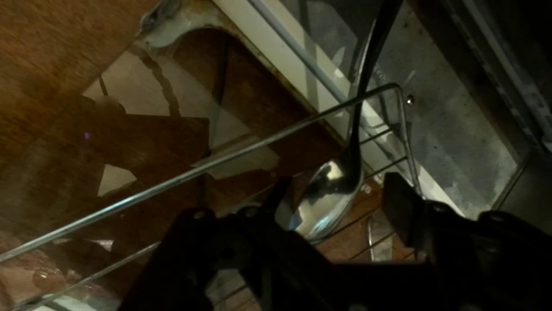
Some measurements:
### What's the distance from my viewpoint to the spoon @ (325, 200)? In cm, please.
17.7 cm

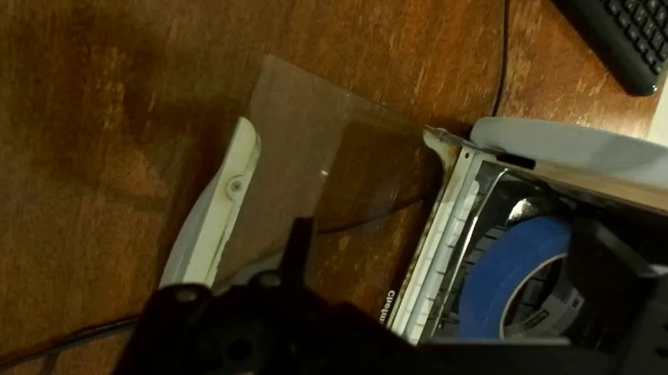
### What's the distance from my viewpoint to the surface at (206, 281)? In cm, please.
27.9 cm

